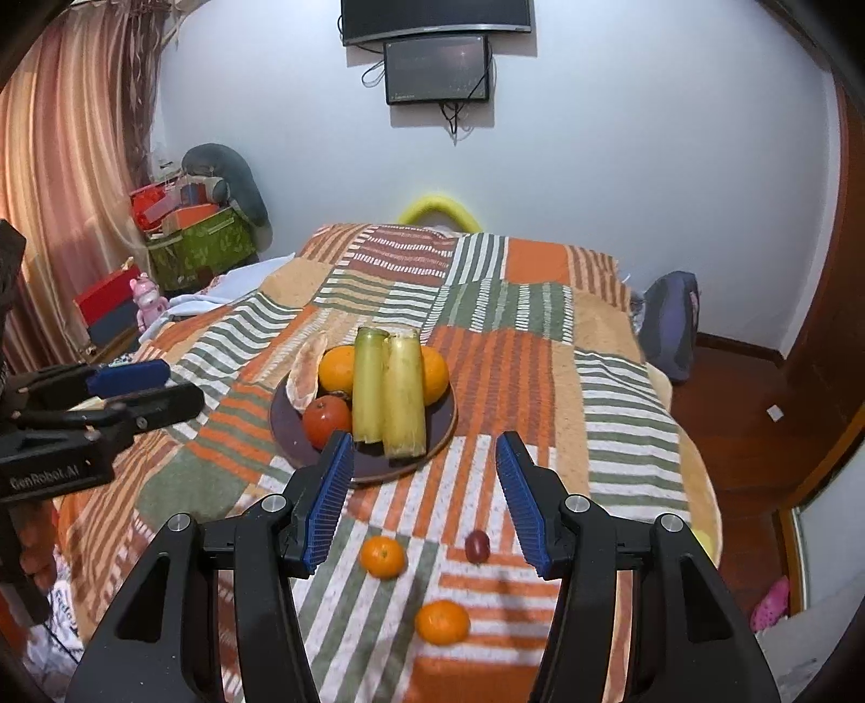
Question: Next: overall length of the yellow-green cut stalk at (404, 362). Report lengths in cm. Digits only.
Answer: 10.9

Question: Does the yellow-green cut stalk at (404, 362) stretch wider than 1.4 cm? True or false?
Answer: True.

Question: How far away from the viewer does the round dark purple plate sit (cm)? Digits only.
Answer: 28.3

